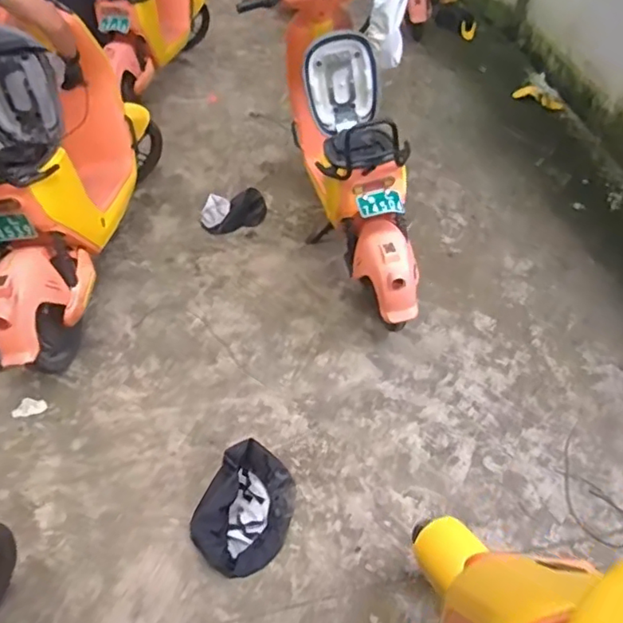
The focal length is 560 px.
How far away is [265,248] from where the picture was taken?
2.49 meters

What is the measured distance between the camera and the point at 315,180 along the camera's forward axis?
2502mm

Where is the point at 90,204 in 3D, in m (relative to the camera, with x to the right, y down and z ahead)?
(-0.746, -0.362, 1.907)

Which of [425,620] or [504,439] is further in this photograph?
[504,439]

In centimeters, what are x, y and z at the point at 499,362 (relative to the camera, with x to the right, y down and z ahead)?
(68.9, 18.6, 207.4)

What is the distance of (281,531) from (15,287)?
102.3cm

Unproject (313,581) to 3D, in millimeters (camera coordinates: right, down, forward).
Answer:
(5, 693, 1447)

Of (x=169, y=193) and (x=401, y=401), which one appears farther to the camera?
(x=169, y=193)

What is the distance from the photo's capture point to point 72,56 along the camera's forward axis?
5.764ft

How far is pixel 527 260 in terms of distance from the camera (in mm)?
2513

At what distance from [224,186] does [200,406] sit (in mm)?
1318

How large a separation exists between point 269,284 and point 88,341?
2.365 ft

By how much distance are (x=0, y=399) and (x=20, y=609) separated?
28.98 inches

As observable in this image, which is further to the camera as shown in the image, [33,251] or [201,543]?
[33,251]

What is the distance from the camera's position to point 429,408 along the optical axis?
189.9cm

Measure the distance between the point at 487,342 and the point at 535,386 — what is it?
23.3 cm

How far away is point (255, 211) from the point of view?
2.56 m

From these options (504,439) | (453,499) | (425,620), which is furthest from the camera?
(504,439)

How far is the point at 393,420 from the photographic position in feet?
6.09

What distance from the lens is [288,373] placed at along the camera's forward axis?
6.445ft

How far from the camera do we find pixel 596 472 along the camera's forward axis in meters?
1.73

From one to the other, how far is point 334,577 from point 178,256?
1441 mm

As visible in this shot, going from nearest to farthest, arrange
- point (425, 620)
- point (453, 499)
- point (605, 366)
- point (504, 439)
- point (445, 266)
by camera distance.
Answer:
point (425, 620) < point (453, 499) < point (504, 439) < point (605, 366) < point (445, 266)
